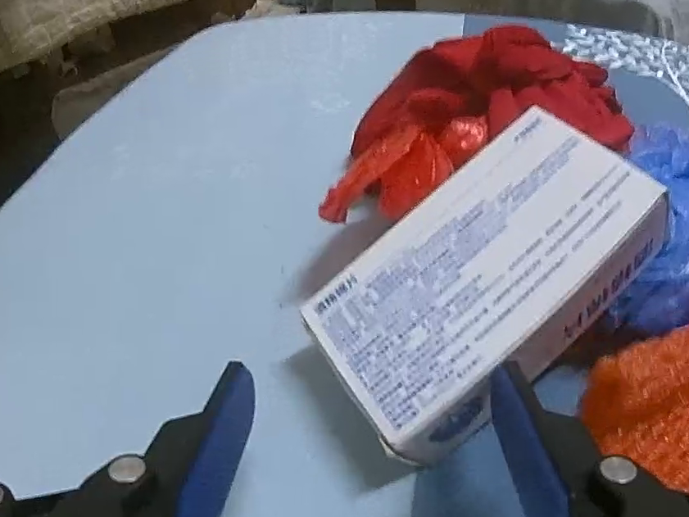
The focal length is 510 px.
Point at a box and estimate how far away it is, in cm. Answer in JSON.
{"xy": [486, 271], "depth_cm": 13.4}
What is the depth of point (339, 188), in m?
0.17
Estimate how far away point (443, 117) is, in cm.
18.3
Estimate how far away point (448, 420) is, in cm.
12.6
